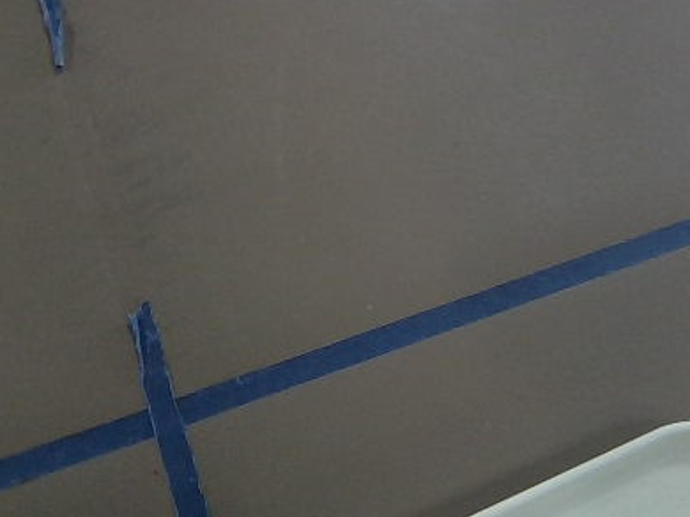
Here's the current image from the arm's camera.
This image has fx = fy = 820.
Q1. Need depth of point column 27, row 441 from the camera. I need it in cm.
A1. Approx. 27.7 cm.

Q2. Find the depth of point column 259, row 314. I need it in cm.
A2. Approx. 29.5 cm.

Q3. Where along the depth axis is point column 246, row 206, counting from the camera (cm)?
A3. Approx. 31.1 cm.

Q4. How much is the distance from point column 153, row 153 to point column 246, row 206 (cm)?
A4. Approx. 4.2 cm.

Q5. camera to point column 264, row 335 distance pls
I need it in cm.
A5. Approx. 29.3 cm.

